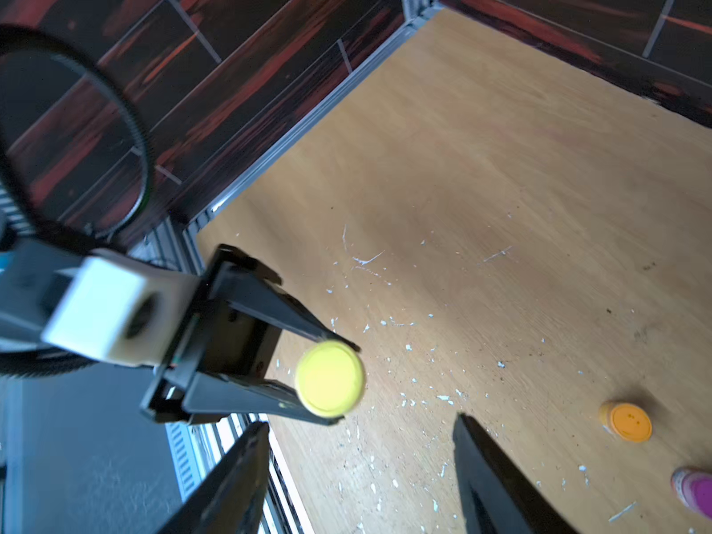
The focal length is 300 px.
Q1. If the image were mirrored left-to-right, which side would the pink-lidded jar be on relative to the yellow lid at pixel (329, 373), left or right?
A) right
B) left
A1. B) left

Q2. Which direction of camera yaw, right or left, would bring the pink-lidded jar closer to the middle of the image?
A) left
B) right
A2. B) right

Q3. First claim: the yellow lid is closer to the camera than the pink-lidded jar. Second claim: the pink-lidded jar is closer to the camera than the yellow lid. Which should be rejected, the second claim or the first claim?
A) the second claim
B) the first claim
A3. A) the second claim

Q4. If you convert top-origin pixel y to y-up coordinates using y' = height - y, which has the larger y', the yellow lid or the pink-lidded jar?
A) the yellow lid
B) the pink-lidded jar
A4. A) the yellow lid

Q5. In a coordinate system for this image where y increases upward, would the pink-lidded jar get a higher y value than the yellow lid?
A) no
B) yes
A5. A) no

